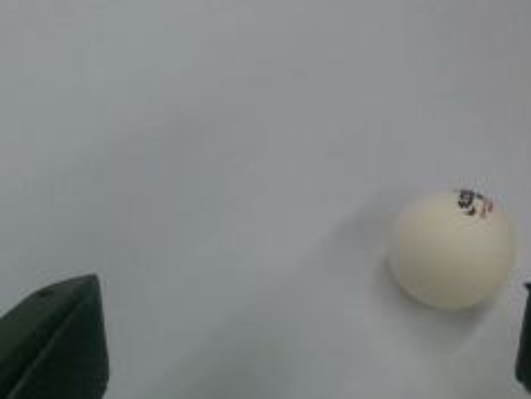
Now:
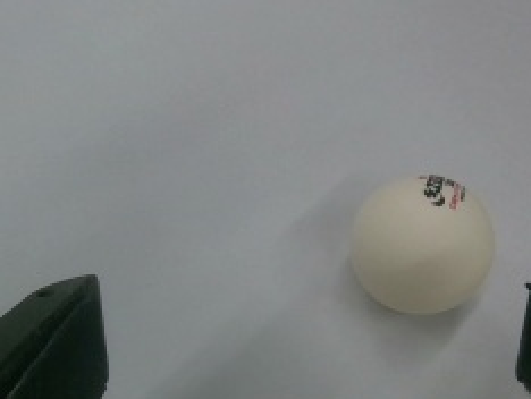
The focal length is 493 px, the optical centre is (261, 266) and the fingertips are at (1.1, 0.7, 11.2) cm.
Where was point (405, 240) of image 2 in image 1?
[440, 243]
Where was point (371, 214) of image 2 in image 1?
[408, 222]
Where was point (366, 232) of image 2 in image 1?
[403, 238]
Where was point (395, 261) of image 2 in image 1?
[430, 262]
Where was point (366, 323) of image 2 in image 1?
[394, 318]
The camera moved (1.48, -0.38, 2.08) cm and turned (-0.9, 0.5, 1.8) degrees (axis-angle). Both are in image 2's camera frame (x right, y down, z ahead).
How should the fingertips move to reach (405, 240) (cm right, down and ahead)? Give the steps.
Match in image 1: (440, 243)
Lens distortion: small
Without the rotation = (440, 243) rotated by (0.9, -0.5, -1.8) degrees = (434, 230)
Disparity in x = 434 - 405 = 29 px
Pixels from centre = 434 - 261 = 173 px
Depth = (focal length * move right - pixels from centre * move ahead) / disparity = (493 * 1.48 - 173 * 2.08) / 29 = (729.64 - 359.84) / 29 = 369.8 / 29 = 12.8 cm
Right of the camera = (x - centre x) * depth / focal length = (405 - 261) * 12.8 / 493 = 3.7 cm
Down from the camera = (y - centre y) * depth / focal length = (240 - 266) * 12.8 / 493 = -0.7 cm
From the fingertips = (right, down, depth) - fingertips = (3.7, -0.7, 12.8) - (1.1, 0.7, 11.2) = (2.6, -1.4, 1.6) cm
Would the fingertips close on that exact spot? no
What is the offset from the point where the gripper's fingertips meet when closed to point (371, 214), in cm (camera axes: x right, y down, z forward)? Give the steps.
Match in image 1: (408, 222)
Lens distortion: small
Without the rotation = (408, 222) rotated by (0.9, -0.5, -1.8) degrees = (402, 210)
Disparity in x = 402 - 371 = 31 px
Pixels from centre = 402 - 261 = 141 px
Depth = (focal length * move right - pixels from centre * move ahead) / disparity = (493 * 1.48 - 141 * 2.08) / 31 = (729.64 - 293.28) / 31 = 436.36 / 31 = 14.1 cm
Right of the camera = (x - centre x) * depth / focal length = (371 - 261) * 14.1 / 493 = 3.1 cm
Down from the camera = (y - centre y) * depth / focal length = (214 - 266) * 14.1 / 493 = -1.5 cm
From the fingertips = (right, down, depth) - fingertips = (3.1, -1.5, 14.1) - (1.1, 0.7, 11.2) = (2.0, -2.2, 2.9) cm
Would the fingertips close on that exact spot? no
